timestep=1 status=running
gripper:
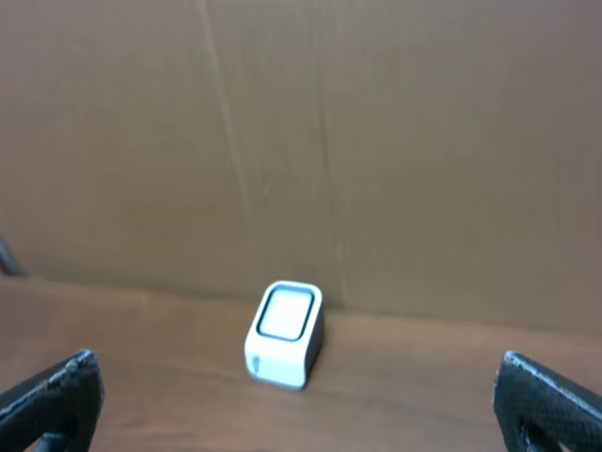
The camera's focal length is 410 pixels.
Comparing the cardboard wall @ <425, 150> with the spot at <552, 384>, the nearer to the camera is the spot at <552, 384>.
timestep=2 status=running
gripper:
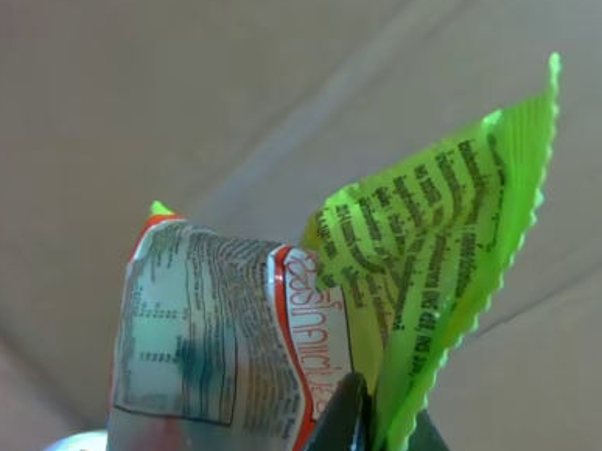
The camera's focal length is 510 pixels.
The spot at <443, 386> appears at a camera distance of 10.5 inches.
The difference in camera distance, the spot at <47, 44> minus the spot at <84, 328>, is -2.4 inches.
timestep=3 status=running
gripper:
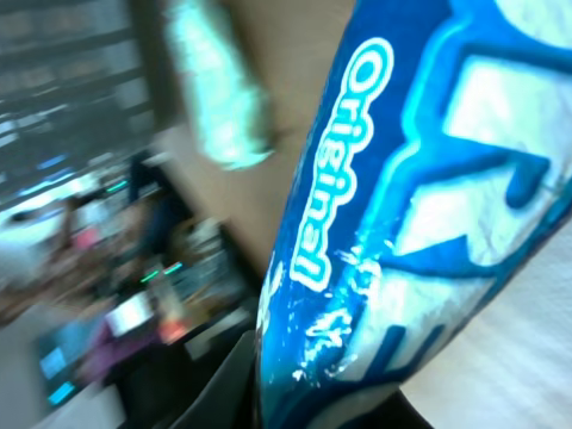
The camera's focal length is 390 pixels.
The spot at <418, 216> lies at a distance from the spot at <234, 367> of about 1.8 inches.
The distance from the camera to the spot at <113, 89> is 14.5 inches.
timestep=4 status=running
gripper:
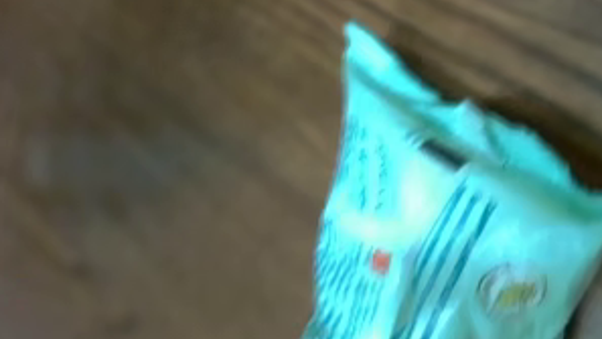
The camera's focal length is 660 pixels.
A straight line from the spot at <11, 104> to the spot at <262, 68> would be 6.4 inches long.
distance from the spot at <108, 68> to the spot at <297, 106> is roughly 3.9 inches
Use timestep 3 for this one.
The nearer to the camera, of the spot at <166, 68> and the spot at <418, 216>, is the spot at <418, 216>.
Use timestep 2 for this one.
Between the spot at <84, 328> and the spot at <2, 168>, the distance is 4.3 inches.
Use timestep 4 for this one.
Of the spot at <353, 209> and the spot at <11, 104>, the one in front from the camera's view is the spot at <353, 209>.
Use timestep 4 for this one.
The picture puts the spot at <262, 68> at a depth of 8.3 inches.
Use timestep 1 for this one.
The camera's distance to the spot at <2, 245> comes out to 37.5 inches.
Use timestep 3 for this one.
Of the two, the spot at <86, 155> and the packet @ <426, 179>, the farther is the spot at <86, 155>.
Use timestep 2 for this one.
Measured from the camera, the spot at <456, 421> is 10.8 inches away.
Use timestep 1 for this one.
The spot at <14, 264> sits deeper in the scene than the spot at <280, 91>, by 17.1 inches.
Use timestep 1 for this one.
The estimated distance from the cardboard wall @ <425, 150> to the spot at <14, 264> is 38.5 inches.
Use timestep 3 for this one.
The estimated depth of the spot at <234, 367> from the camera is 2.9 inches.
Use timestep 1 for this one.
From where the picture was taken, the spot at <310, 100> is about 20.6 inches away.
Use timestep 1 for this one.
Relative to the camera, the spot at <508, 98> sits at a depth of 17.9 inches.
